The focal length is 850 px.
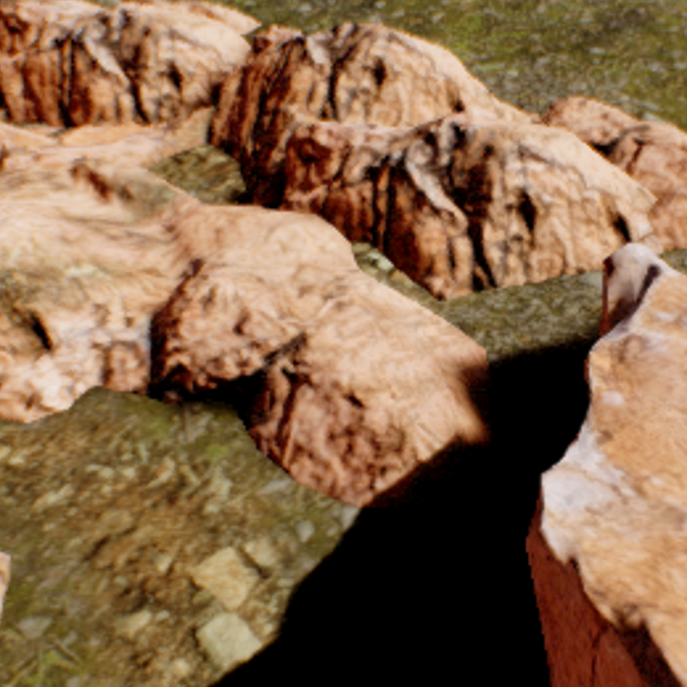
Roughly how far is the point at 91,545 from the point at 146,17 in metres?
42.3

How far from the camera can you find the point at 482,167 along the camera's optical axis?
39.7 meters

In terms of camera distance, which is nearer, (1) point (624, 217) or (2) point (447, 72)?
(1) point (624, 217)

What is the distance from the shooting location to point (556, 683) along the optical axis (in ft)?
51.1

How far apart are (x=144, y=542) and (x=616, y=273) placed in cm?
1810

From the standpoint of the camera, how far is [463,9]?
2755 inches

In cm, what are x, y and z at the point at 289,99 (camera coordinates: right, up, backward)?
(-273, 1457, -5217)

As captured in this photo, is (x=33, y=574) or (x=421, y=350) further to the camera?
(x=421, y=350)

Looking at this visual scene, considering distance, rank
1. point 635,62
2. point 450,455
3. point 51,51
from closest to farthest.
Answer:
point 450,455, point 635,62, point 51,51

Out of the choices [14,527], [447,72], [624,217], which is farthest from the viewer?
[447,72]

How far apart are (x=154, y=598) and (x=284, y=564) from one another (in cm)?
383

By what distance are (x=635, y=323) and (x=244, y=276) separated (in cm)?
1754

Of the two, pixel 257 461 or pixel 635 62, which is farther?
pixel 635 62

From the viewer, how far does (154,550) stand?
2916 cm

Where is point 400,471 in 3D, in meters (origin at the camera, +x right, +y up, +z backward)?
(2.09, -4.26, -28.55)

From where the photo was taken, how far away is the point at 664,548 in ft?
50.6

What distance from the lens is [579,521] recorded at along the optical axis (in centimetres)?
1638

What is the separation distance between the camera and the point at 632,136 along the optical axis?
44614mm

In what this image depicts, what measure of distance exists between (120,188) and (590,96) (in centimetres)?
2958

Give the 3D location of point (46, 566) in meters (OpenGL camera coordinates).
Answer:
(-8.88, -6.99, -29.43)

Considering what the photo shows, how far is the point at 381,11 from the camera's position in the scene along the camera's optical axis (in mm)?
71599

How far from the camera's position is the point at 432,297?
39156 mm

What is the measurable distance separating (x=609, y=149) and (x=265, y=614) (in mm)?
32174
